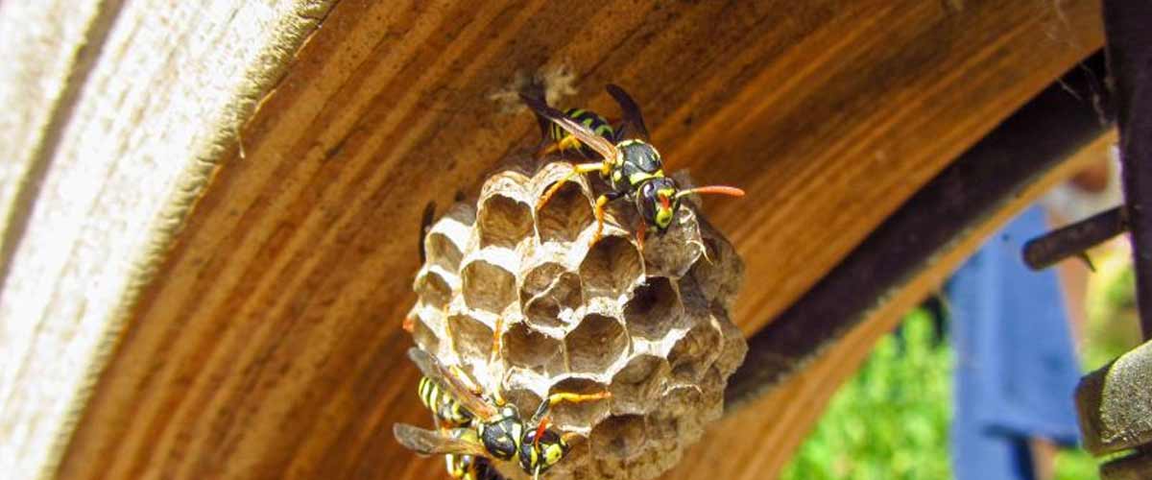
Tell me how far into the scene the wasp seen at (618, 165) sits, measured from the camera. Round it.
Roughly 19 centimetres.
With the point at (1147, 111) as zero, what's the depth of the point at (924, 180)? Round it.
Roughly 4 centimetres.
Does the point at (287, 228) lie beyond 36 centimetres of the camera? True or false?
False.
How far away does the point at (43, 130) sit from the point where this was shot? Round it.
Roughly 22 centimetres.
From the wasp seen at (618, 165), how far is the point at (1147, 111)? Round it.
Roughly 5 centimetres.
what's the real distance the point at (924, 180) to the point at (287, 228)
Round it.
Roughly 8 centimetres.
